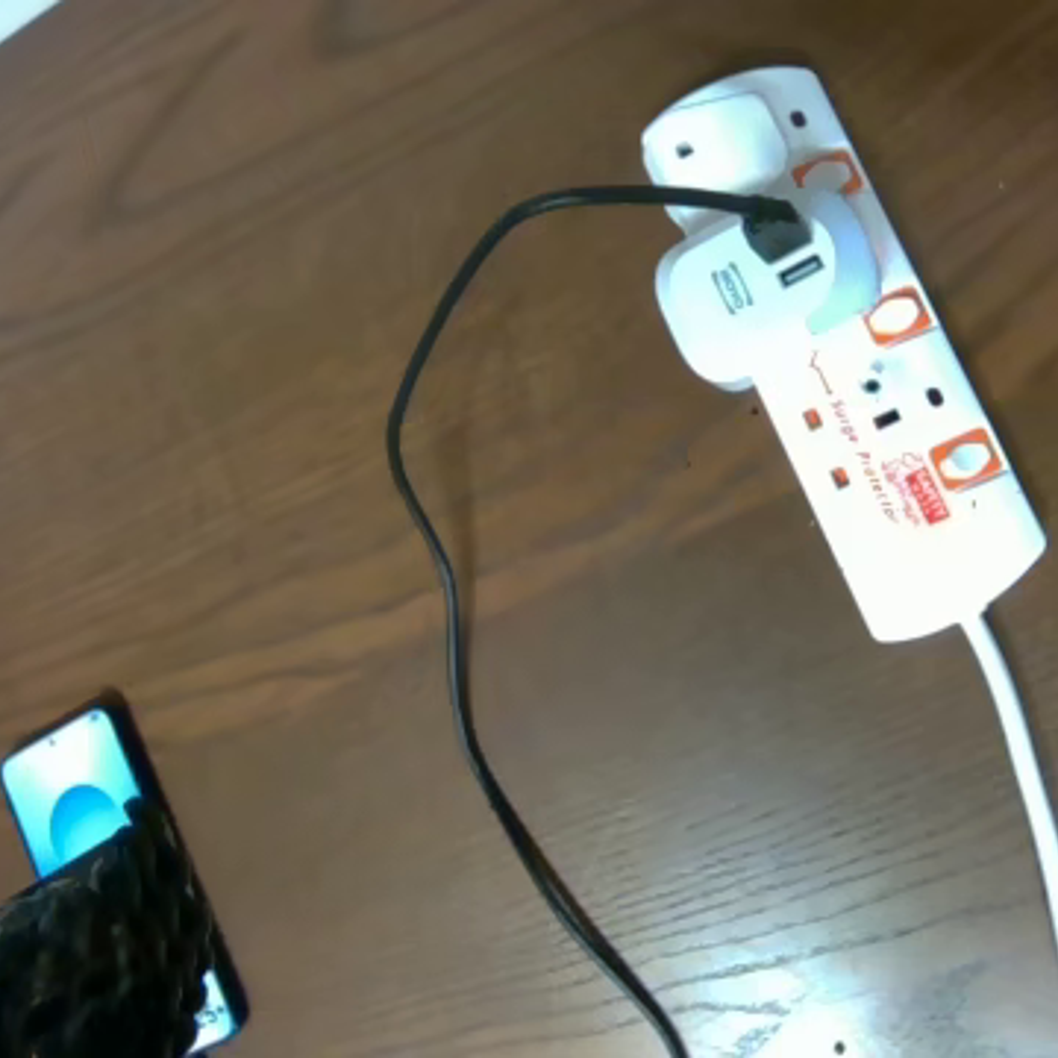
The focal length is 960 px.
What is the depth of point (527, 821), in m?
0.381
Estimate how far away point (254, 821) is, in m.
0.414
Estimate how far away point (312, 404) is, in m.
0.408
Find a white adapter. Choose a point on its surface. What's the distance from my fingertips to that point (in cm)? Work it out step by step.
Where the fingertips would meet: at (630, 874), depth ≈ 9.5 cm
White adapter: at (800, 318), depth ≈ 29.7 cm
Ahead = object depth - fingertip depth = 29.7 - 9.5 = 20.2 cm
Right of the fingertips ≈ 5.3 cm
Down from the fingertips ≈ -9.9 cm
Distance = sqrt(ahead^2 + right^2 + down^2) = sqrt(20.2^2 + 5.3^2 + (-9.9)^2) = 23.1 cm
